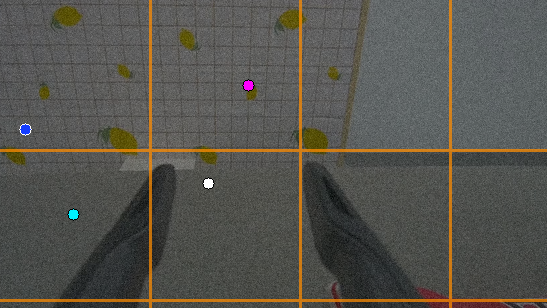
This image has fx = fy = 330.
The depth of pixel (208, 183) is 447 mm.
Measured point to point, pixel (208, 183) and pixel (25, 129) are 788 mm apart.
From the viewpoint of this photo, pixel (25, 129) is 873 mm away.
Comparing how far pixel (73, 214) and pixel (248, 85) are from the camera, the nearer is pixel (73, 214).
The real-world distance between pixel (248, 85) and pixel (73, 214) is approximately 661 mm.
